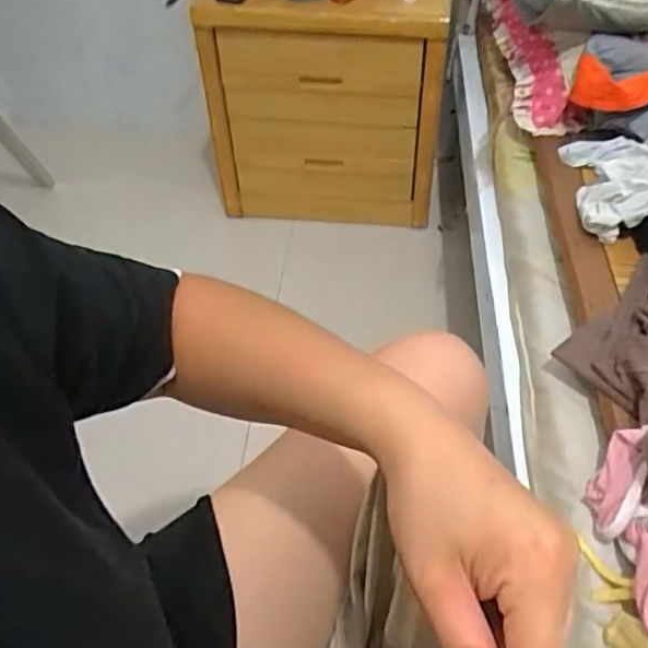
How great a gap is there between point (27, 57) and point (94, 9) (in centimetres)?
27.8

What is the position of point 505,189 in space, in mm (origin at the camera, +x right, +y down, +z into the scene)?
(276, -205, 947)

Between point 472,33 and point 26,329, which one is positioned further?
point 472,33

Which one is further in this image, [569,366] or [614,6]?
[614,6]

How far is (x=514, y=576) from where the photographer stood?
25.4cm

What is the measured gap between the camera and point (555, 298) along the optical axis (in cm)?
75.7

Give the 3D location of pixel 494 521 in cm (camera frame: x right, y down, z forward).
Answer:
(6.9, 7.9, 26.3)

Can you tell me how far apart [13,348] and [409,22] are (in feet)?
3.14

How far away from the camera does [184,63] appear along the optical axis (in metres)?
1.65

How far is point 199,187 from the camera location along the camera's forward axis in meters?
1.77

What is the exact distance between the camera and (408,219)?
140.6 centimetres

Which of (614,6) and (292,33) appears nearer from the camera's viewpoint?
(614,6)

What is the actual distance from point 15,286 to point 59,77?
1.73m

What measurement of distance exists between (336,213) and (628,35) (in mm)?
689

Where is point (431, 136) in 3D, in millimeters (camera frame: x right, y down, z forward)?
(212, -371, 1229)

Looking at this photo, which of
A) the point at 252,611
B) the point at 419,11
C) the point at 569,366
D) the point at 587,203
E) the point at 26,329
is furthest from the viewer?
the point at 419,11

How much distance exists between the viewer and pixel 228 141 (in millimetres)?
1294

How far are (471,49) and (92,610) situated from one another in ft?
4.17

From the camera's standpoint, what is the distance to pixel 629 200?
75.5cm

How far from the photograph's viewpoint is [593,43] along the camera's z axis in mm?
881

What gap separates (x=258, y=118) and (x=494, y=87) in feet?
1.47

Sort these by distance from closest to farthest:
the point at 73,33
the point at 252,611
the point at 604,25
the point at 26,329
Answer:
the point at 26,329
the point at 252,611
the point at 604,25
the point at 73,33

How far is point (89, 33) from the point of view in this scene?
1.66 m
